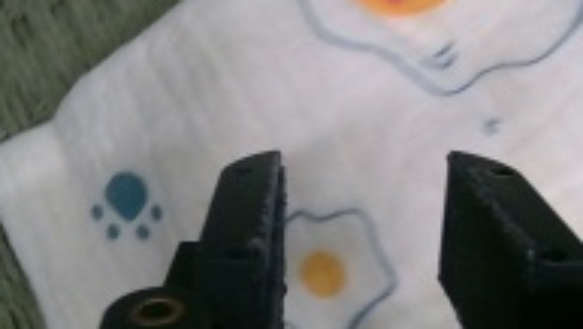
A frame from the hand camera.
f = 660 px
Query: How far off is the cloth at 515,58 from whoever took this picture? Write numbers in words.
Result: fifteen centimetres
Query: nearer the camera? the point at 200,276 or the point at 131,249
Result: the point at 200,276
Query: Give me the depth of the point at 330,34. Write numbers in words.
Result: fifteen centimetres
